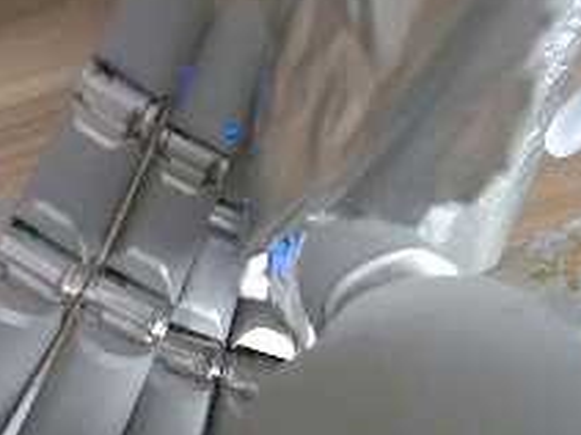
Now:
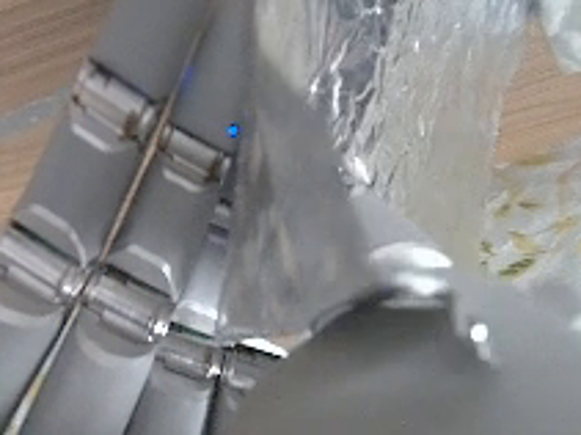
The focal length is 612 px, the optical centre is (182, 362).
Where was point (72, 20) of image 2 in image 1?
out of view
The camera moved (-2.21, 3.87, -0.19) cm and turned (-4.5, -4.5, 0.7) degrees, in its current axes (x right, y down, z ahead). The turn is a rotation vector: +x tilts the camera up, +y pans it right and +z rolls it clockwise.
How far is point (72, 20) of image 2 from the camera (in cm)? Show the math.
Same point in image 1: out of view, so can't triangulate
Estimated depth ≈ 36.5 cm
